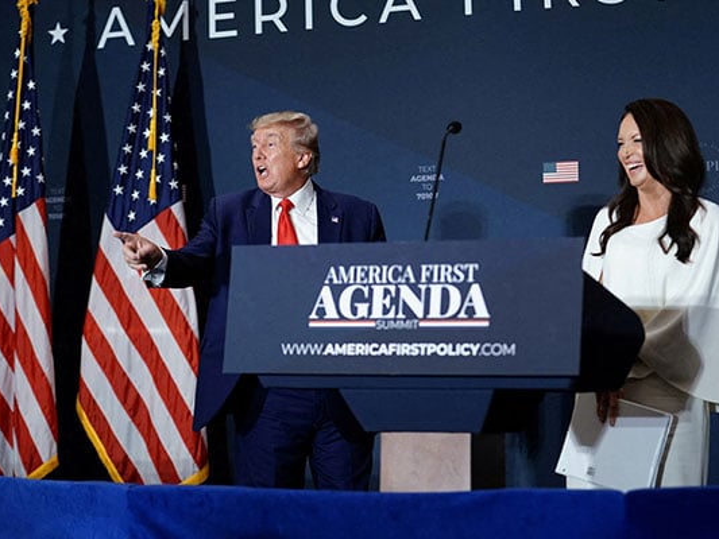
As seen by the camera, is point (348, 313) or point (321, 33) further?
point (321, 33)

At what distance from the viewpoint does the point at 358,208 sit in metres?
3.66

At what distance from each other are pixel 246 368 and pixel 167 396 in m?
3.16

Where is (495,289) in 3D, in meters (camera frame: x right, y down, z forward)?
(0.21, 0.03, 1.89)

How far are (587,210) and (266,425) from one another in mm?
1973

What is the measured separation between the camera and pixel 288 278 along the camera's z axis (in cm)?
201

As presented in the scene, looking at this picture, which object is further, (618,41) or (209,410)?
(618,41)

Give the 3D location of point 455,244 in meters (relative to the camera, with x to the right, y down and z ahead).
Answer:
(0.15, -0.04, 1.93)

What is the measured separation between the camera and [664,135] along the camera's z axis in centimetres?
312

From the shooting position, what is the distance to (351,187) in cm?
524

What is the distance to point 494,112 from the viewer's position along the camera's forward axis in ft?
16.6

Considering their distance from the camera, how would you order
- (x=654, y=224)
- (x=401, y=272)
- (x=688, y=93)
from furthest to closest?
(x=688, y=93) > (x=654, y=224) > (x=401, y=272)

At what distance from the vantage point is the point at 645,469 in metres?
2.50

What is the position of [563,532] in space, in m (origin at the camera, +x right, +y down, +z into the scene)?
(0.28, 0.37, 1.69)

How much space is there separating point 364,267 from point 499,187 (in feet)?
10.2

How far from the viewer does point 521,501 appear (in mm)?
1721

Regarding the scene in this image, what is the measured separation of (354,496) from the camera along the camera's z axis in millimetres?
1791

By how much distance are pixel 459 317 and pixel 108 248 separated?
3.57m

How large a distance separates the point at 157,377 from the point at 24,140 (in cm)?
122

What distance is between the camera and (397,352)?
192 cm

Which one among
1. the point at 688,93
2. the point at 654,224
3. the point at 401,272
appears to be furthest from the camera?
the point at 688,93

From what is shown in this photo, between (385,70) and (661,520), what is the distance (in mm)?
3789

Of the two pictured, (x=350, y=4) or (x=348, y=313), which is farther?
(x=350, y=4)
